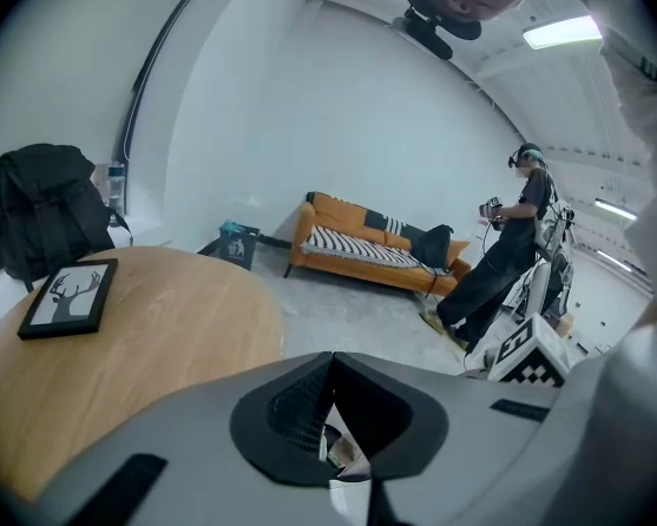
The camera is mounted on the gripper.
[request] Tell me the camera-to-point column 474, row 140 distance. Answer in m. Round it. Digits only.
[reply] 1.6
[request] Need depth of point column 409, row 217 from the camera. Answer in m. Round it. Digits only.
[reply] 1.9
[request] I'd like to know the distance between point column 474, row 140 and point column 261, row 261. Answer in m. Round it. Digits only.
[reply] 2.8
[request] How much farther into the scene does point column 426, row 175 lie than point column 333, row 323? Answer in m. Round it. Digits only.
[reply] 0.7
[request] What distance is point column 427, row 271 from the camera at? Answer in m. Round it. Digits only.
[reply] 1.4
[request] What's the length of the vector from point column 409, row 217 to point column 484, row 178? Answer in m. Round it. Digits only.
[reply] 1.3
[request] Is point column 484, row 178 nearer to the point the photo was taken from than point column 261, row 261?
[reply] no
